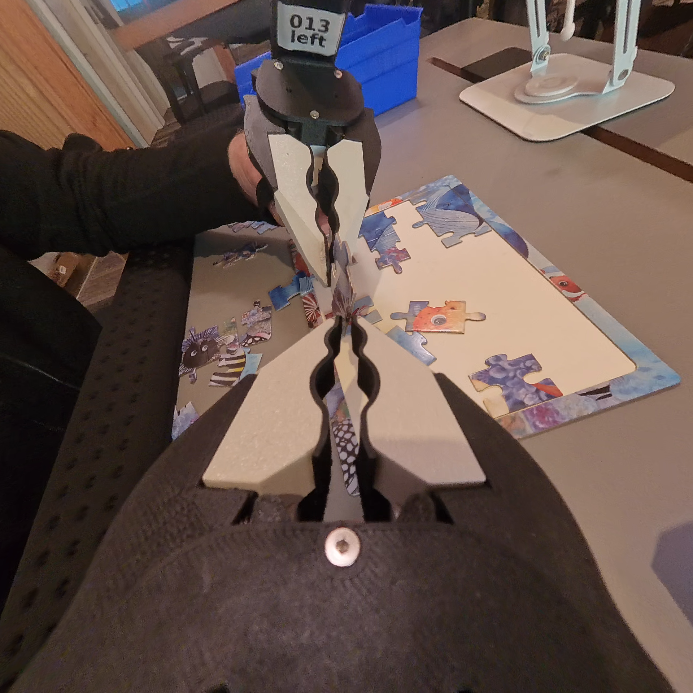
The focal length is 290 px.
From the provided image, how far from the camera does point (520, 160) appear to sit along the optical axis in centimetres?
33.6

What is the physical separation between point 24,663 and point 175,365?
0.205m

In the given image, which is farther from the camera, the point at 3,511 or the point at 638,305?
the point at 3,511

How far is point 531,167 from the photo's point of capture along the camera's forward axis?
12.75 inches

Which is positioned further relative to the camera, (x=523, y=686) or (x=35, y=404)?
(x=35, y=404)

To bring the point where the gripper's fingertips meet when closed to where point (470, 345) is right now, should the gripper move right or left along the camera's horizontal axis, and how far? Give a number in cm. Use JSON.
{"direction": "right", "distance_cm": 9.5}

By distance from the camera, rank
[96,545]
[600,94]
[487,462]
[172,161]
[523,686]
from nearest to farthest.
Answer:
[523,686] → [487,462] → [96,545] → [172,161] → [600,94]

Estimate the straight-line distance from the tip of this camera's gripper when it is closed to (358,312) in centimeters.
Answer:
12.3

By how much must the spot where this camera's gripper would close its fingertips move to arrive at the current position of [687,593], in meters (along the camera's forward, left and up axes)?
(-0.022, -0.152, -0.126)

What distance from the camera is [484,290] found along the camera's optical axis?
250 millimetres

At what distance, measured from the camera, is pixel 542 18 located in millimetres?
391

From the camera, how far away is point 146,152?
1.099ft

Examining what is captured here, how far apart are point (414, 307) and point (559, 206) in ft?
0.585

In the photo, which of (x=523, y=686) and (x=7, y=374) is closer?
(x=523, y=686)

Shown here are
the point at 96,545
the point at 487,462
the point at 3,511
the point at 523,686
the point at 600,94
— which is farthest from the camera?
the point at 600,94

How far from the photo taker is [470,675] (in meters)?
0.038

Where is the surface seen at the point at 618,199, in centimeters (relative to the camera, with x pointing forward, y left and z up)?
(26.6, -24.9, 13.5)

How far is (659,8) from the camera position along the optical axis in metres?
1.546

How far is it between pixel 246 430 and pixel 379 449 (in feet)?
0.113

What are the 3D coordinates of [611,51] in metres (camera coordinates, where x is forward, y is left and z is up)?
(0.418, -0.382, 0.425)

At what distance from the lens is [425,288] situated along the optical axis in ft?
0.880

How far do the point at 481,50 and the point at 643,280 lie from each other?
2.009 feet

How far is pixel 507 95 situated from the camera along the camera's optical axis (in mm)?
419

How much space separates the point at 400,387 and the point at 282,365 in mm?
40

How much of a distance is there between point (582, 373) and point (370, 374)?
0.176 metres

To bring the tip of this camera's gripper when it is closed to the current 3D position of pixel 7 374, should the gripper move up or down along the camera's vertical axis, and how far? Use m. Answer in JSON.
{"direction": "down", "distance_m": 0.040}

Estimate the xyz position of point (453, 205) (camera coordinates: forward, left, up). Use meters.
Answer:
(0.322, -0.118, 0.156)
